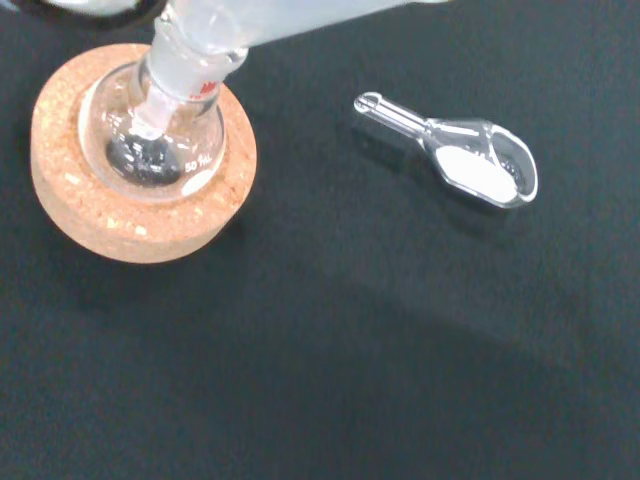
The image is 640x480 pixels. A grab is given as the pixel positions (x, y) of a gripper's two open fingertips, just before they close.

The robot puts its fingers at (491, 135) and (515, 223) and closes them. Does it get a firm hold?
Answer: Yes

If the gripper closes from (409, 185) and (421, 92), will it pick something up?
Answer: Yes

